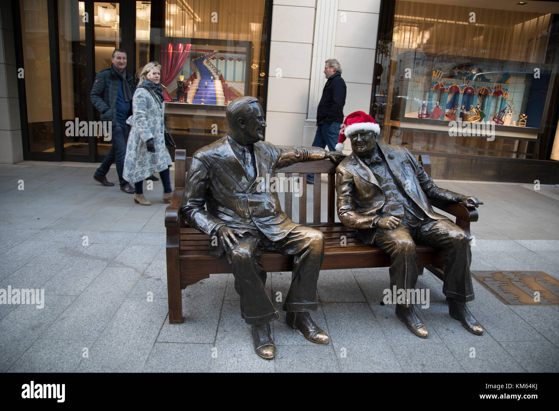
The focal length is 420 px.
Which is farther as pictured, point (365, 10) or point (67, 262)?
point (365, 10)

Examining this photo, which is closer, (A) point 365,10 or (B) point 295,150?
(B) point 295,150

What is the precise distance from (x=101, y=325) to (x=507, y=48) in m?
9.41

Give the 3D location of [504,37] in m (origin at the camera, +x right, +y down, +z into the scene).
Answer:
(4.72, -3.53, 8.76)

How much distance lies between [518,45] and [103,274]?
927cm

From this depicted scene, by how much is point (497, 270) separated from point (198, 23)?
7038 mm

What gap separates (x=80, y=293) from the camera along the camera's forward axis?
3311 mm

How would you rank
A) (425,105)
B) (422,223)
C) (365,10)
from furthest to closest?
(425,105)
(365,10)
(422,223)

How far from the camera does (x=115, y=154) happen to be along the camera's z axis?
6289 millimetres

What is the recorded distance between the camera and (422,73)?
8.62 meters

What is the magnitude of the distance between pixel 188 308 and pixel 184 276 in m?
0.46

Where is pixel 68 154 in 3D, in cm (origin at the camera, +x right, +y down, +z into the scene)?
(-420, -102, 831)

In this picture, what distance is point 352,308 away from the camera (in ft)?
10.9

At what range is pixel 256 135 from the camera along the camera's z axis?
2.93 meters

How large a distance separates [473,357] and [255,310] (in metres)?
1.46

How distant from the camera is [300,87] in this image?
765 centimetres

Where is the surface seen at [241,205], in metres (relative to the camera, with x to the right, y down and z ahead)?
(-0.27, 0.00, 2.99)

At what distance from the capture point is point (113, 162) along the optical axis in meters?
6.59

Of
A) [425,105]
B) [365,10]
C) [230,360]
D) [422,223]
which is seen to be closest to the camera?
[230,360]

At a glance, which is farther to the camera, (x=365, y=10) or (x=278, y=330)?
(x=365, y=10)

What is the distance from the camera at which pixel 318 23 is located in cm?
741

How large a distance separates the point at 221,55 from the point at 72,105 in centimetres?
312

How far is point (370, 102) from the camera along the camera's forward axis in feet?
26.1
